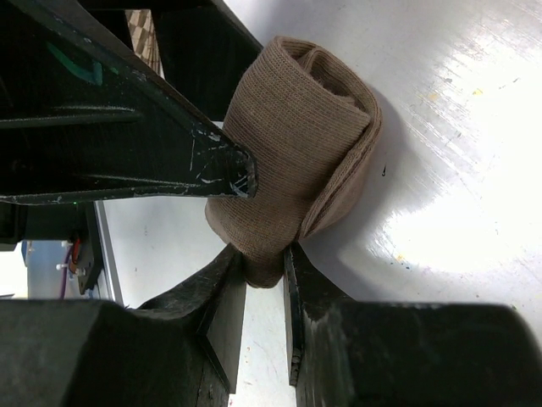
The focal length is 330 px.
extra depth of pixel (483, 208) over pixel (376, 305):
6.4 cm
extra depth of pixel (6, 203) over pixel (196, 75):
20.7 cm
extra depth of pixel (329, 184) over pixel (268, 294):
2.9 cm
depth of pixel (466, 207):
10.2 cm
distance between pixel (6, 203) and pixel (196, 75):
34.0 cm
